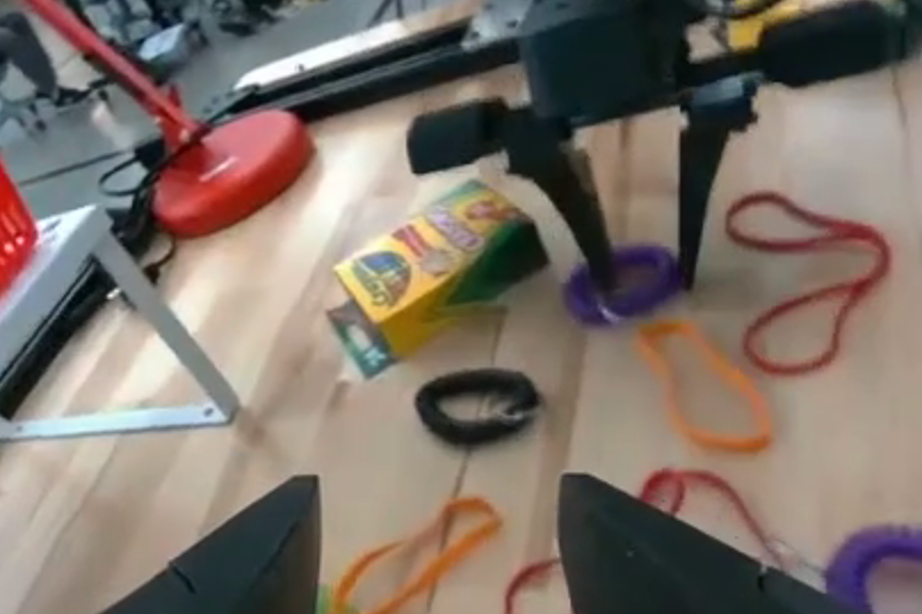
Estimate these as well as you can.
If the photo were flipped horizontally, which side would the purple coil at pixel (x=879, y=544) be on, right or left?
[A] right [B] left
B
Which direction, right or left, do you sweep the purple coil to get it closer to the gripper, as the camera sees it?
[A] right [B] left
B
